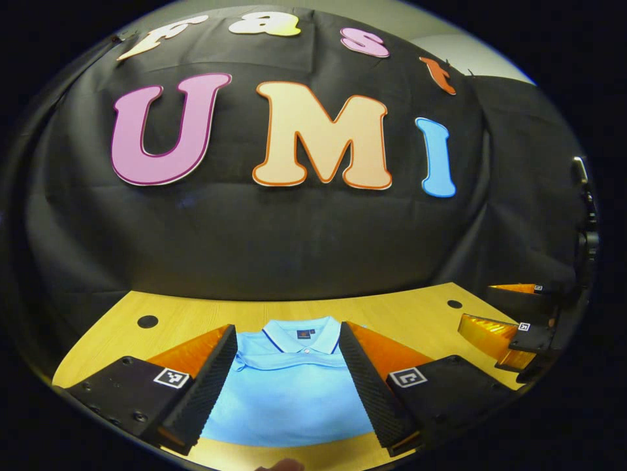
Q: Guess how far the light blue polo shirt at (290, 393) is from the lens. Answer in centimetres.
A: 22.4 cm from the camera.
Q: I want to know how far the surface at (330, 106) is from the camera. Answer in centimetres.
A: That's 38.8 cm.
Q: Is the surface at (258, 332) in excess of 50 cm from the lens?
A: No
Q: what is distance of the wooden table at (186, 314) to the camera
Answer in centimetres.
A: Around 38.8 cm.
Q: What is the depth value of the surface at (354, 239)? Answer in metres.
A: 0.500 m or so.
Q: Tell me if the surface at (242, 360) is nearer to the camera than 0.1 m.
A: No
